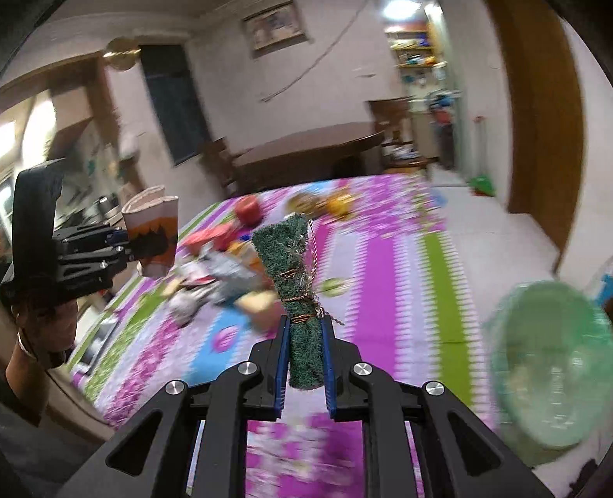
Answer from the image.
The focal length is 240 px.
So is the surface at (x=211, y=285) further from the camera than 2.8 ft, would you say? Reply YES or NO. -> NO
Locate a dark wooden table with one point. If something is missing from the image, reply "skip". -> (x=306, y=147)
